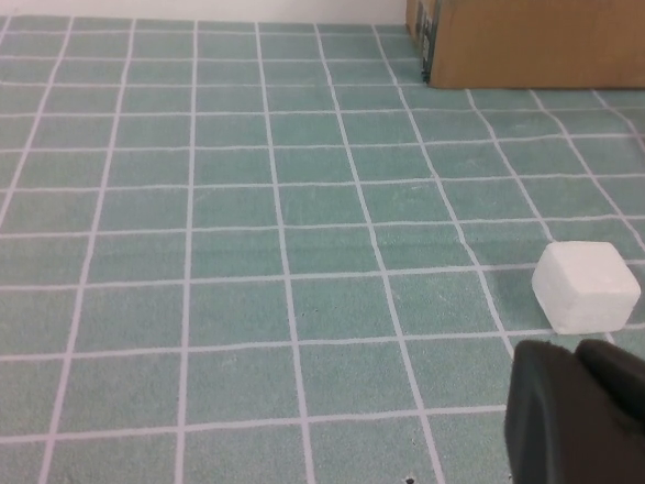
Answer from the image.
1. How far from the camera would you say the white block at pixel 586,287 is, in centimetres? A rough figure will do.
Roughly 29 cm from the viewpoint.
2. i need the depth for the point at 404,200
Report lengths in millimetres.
373 mm.
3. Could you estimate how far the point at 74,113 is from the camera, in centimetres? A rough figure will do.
Roughly 43 cm from the viewpoint.
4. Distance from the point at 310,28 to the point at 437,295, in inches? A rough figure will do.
They're about 12 in apart.
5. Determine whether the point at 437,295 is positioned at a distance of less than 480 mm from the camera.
yep
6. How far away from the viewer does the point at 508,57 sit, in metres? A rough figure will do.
About 0.45 m from the camera.
